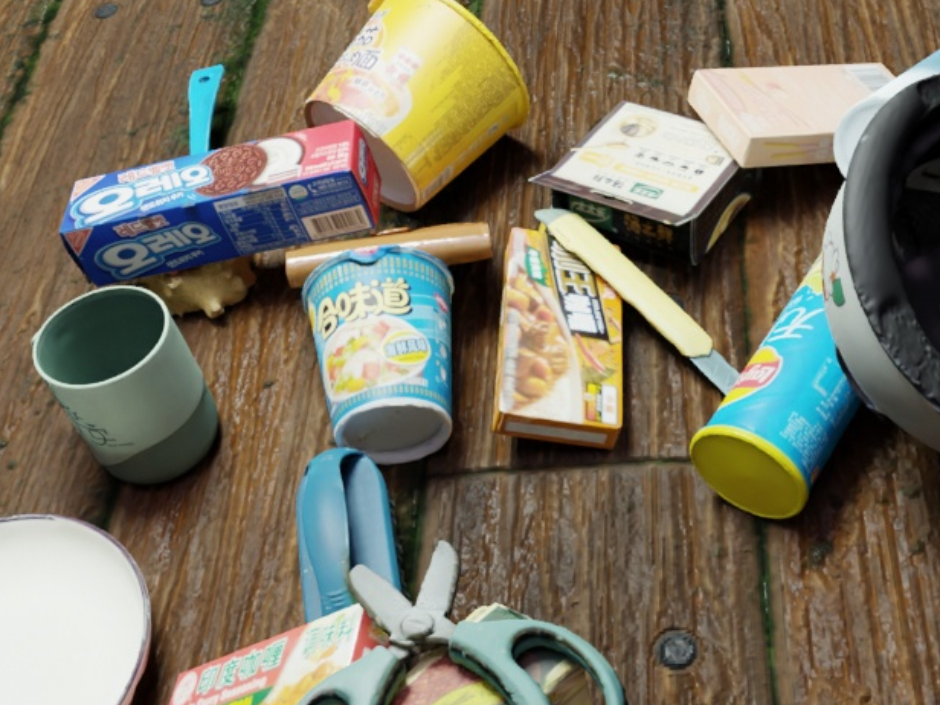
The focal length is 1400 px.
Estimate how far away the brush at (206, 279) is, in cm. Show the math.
Edges: (223, 66), (166, 302)
Real size across the line of sight ≈ 17.9 cm
Apparent size = sqrt((223 - 166)^2 + (302 - 66)^2) = 243 px
Distance = focal length * real size / apparent size = 1400 * 17.9 / 243 = 103.1 cm
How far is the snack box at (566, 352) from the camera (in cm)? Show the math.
Edges: (547, 232), (534, 440)
Real size across the line of sight ≈ 13.1 cm
Apparent size = sqrt((547 - 534)^2 + (440 - 232)^2) = 208 px
Distance = focal length * real size / apparent size = 1400 * 13.1 / 208 = 88.2 cm
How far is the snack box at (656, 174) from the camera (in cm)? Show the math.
Edges: (590, 129), (714, 245)
Real size across the line of sight ≈ 11.5 cm
Apparent size = sqrt((714 - 590)^2 + (245 - 129)^2) = 170 px
Distance = focal length * real size / apparent size = 1400 * 11.5 / 170 = 94.7 cm
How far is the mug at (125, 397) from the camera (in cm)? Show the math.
Edges: (74, 298), (189, 469)
Real size across the line of sight ≈ 12.9 cm
Apparent size = sqrt((189 - 74)^2 + (469 - 298)^2) = 206 px
Distance = focal length * real size / apparent size = 1400 * 12.9 / 206 = 87.7 cm
